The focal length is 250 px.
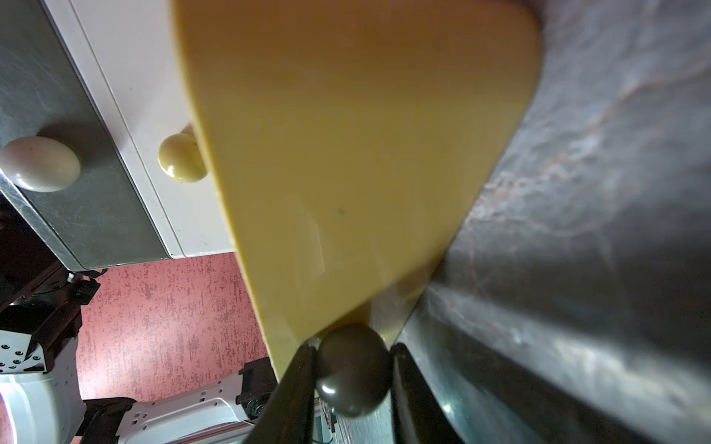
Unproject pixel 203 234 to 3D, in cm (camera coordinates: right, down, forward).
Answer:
(-12.9, 1.4, 21.7)

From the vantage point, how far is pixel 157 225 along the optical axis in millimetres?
202

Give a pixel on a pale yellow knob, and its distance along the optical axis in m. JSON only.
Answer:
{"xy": [181, 158], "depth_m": 0.157}

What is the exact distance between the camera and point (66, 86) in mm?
142

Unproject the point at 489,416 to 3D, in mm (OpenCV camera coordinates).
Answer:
(36, 48, 64)

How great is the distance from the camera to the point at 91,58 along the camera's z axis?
14.0 centimetres

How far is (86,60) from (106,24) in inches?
0.90

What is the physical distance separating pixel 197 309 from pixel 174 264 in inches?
5.51

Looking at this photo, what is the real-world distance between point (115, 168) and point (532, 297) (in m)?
0.236

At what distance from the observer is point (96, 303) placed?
2.217ft

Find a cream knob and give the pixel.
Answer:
(39, 164)

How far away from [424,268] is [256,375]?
0.490 m

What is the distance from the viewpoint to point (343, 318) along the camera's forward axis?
3.44 inches

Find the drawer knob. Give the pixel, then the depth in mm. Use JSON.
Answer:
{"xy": [352, 369], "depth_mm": 83}

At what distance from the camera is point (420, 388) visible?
70 mm

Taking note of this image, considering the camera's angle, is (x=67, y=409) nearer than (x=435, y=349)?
No

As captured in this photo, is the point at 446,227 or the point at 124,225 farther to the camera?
the point at 124,225

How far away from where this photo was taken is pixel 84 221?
0.606ft

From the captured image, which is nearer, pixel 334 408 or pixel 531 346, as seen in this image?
pixel 531 346

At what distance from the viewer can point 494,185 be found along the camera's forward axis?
5.5 cm
